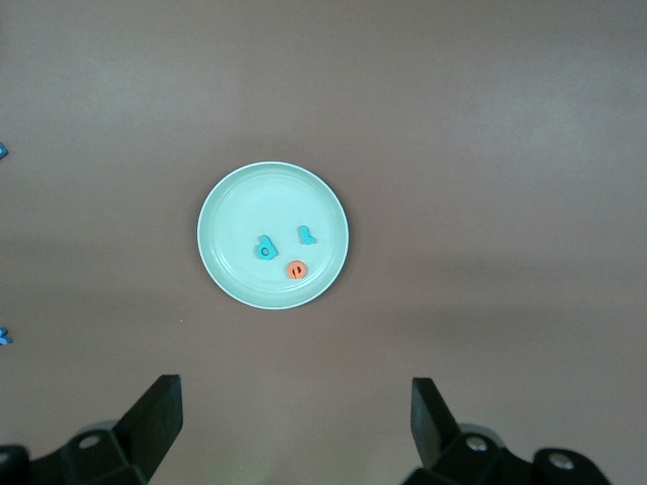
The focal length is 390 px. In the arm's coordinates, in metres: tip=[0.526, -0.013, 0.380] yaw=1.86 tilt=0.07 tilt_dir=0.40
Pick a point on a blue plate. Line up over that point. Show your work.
Blue plate: at (273, 226)
Where the gripper would land: (313, 238)
Gap right in the image ≈ -0.054 m
Gap up in the image ≈ 0.016 m
Image right, in the arm's axes = (cos(yaw), sin(yaw)) = (cos(1.86), sin(1.86)) = (-0.285, 0.958)
Image up, in the arm's axes = (-sin(yaw), cos(yaw)) = (-0.958, -0.285)
Move = gap right × image right + gap up × image up = -0.054 × (-0.285, 0.958) + 0.016 × (-0.958, -0.285) = (0.000, -0.056) m
Goal = tip + move = (0.526, -0.013) + (0.000, -0.056) = (0.526, -0.069) m
Distance to move = √(0.000² + (-0.056)²) = 0.056 m
Lined up before the move (within 0.02 m)? 0.056 ≥ 0.02, so no
